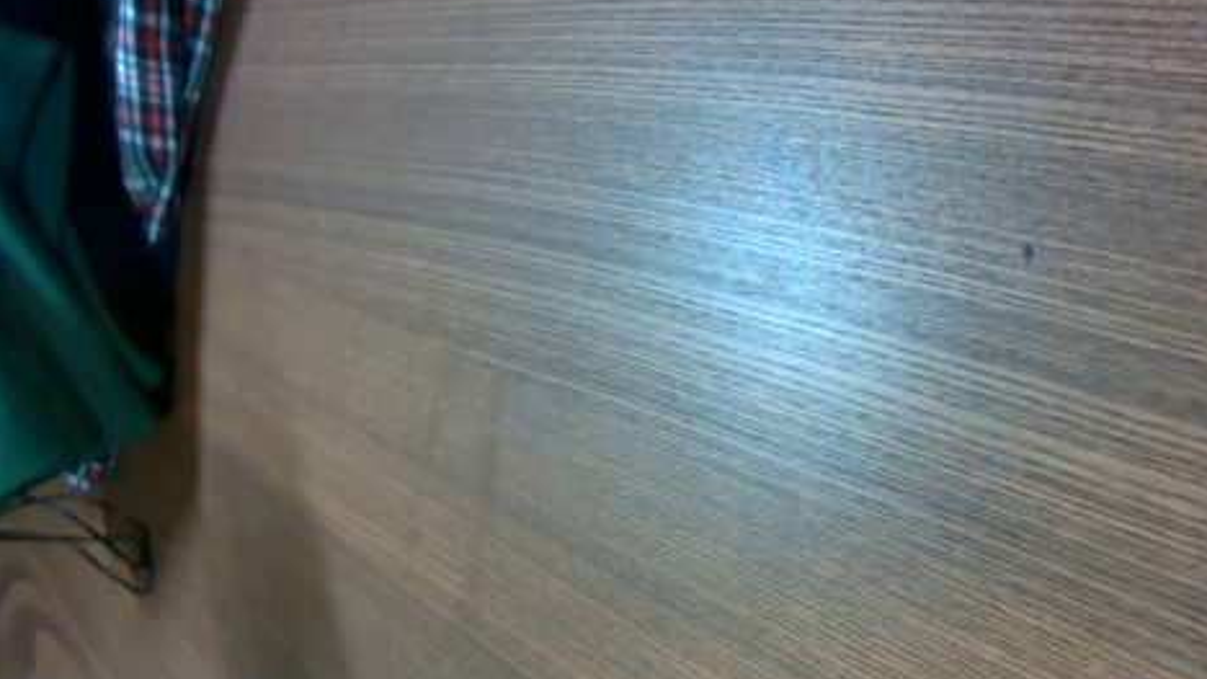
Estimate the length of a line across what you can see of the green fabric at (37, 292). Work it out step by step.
True span ≈ 23.9 cm
Opposite edges: (37, 37), (37, 478)
Apparent span = 478 - 37 = 441 px
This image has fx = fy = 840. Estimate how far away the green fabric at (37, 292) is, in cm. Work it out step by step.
Distance = focal length · true span / apparent span = 840 · 23.9 / 441 = 45.5 cm
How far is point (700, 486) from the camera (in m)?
0.26
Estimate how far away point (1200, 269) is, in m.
0.18
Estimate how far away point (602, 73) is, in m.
0.29
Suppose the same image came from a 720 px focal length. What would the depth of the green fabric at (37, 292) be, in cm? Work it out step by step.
Distance = focal length · true span / apparent span = 720 · 23.9 / 441 = 39.0 cm
